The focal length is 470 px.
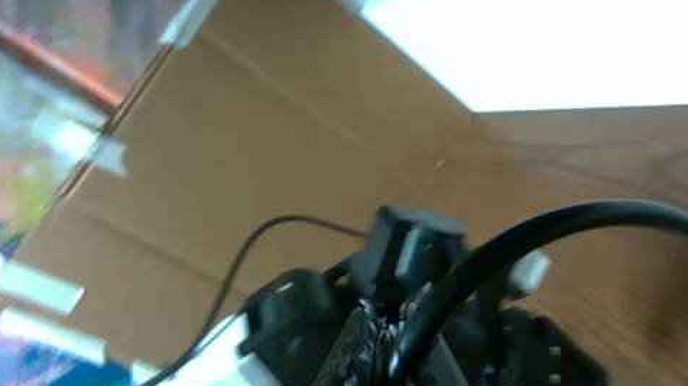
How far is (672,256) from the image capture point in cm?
50.8

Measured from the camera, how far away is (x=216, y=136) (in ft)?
2.981

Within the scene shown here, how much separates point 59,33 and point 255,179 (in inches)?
16.07

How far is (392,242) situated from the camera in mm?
334

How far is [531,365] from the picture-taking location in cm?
34.1

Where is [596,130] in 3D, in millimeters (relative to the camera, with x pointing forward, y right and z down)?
(710, 402, -99)

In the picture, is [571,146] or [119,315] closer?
[571,146]

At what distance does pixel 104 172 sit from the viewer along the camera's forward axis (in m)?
0.862

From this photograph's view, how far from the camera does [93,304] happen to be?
34.95 inches

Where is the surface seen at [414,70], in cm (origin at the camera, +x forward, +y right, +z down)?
(101.6, 15.6, -27.1)

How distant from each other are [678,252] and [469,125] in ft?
1.985

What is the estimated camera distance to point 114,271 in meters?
0.890

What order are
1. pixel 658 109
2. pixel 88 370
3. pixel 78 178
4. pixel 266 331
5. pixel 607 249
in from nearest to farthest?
pixel 266 331, pixel 607 249, pixel 658 109, pixel 78 178, pixel 88 370

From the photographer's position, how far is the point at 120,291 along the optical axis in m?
0.898

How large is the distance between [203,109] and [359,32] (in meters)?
0.350

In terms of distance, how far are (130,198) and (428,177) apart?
60.9 cm

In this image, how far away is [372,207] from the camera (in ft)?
3.387

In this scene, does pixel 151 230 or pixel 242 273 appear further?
pixel 242 273

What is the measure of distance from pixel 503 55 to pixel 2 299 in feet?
3.141

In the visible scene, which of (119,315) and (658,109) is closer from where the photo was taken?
(658,109)

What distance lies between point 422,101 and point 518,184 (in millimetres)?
326

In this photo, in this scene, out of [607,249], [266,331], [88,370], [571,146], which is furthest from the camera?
[88,370]

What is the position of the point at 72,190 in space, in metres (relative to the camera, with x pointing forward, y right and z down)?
(0.851, -0.467, -0.006)
